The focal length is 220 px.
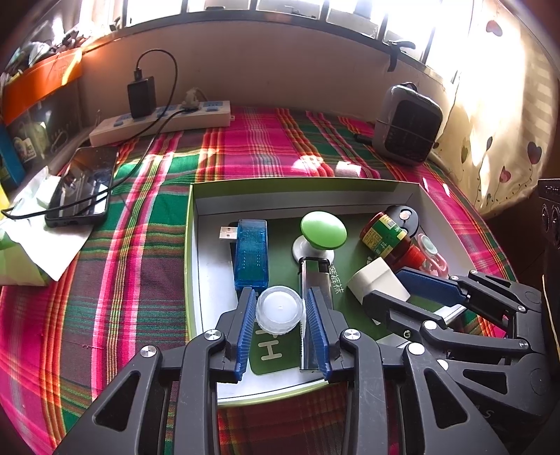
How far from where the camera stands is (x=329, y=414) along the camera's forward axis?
9.7 cm

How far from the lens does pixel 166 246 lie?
0.152 m

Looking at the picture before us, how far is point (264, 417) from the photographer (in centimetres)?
9.3

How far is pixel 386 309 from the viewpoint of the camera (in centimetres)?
11.3

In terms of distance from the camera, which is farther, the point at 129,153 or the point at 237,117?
the point at 237,117

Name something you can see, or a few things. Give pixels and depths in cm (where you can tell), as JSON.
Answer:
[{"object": "blue USB stick", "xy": [251, 252], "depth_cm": 14.2}, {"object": "green-headed knob", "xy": [323, 231], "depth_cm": 14.4}, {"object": "small grey heater", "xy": [408, 124], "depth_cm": 26.7}, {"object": "phone", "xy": [82, 186]}, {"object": "silver flat stick", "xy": [317, 280], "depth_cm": 14.1}, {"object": "translucent white round cap", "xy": [279, 310], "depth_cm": 11.9}]

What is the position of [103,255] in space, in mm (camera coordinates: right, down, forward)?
(-148, 15, 137)

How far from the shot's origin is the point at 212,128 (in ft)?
0.974

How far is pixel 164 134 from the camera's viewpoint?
27.3 centimetres

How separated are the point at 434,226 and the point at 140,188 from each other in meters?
0.323

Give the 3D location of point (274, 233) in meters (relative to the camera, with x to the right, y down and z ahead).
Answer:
(-0.004, -0.004, 0.178)

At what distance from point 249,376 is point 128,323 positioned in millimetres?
88

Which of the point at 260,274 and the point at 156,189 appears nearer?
the point at 260,274

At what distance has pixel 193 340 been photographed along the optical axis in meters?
0.072

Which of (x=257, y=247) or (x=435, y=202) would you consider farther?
(x=435, y=202)

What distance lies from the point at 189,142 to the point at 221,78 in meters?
0.206

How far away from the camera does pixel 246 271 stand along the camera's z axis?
0.134 metres

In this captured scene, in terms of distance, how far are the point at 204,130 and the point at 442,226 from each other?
0.348m
